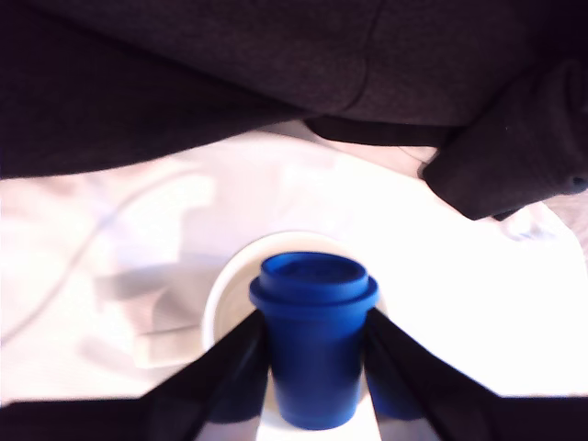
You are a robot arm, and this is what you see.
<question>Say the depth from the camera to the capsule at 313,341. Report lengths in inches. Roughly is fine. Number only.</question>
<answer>4</answer>
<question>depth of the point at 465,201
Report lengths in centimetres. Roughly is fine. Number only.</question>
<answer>28</answer>
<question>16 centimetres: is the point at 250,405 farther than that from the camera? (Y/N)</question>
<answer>N</answer>
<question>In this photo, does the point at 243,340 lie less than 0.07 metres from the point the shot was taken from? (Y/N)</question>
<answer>N</answer>
